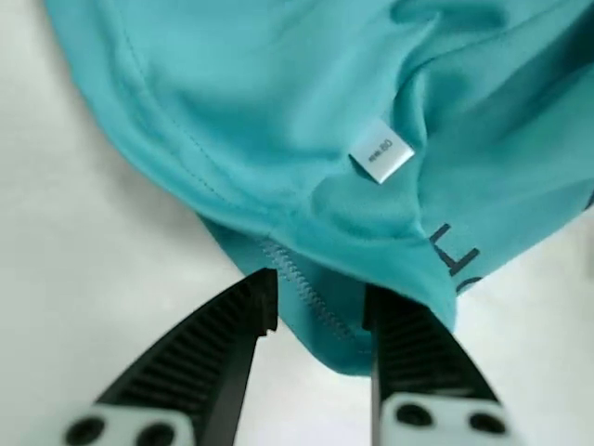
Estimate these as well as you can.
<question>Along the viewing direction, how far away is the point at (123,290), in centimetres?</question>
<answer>Estimated at 16.3 cm.</answer>
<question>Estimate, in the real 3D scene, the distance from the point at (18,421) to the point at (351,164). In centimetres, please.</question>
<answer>About 18.8 cm apart.</answer>
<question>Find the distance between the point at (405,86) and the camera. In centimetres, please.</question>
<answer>I'd say 13.2 cm.</answer>
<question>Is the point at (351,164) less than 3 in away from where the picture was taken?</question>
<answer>no</answer>
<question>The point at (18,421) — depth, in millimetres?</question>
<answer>It's 189 mm away.</answer>
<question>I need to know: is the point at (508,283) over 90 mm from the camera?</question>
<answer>yes</answer>
